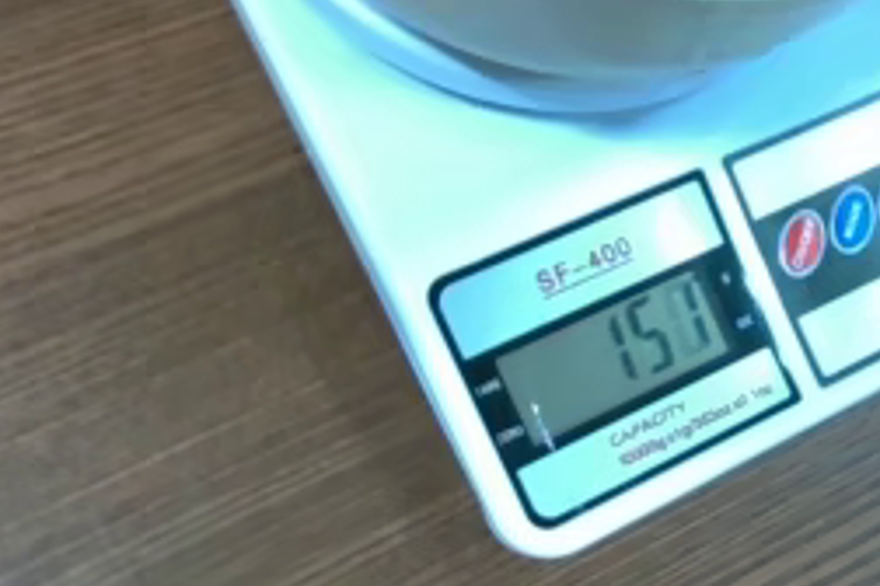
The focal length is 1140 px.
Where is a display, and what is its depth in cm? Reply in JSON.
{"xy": [630, 347], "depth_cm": 24.1}
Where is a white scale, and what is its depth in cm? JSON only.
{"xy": [675, 270], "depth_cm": 24.4}
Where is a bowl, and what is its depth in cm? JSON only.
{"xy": [560, 15], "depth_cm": 17.1}
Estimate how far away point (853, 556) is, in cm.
26.6
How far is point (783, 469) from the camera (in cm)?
26.5
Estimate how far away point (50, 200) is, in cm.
23.1
